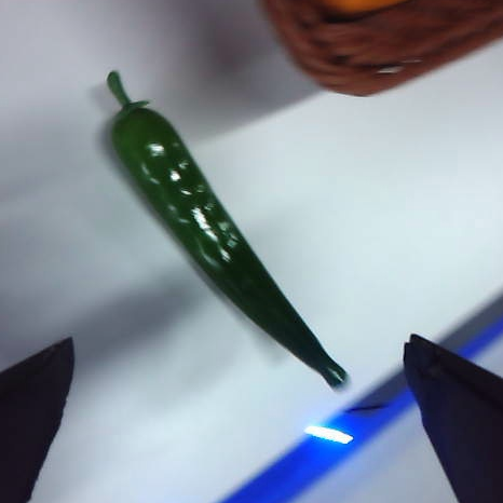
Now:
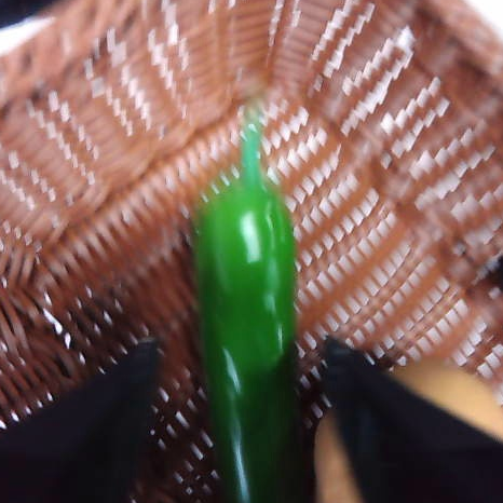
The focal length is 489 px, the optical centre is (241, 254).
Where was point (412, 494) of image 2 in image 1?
on the gripper
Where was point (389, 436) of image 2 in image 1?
on the gripper
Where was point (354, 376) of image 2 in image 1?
on the gripper
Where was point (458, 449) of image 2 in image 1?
on the gripper
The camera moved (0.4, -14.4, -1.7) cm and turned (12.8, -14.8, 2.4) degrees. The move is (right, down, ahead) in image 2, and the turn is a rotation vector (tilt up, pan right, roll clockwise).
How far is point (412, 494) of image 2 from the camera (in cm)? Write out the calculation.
Match in image 1: it moves with the camera, so can't triangulate
Estimated depth ≈ 8.4 cm
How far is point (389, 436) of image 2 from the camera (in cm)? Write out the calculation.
Match in image 1: it moves with the camera, so can't triangulate
Estimated depth ≈ 9.2 cm
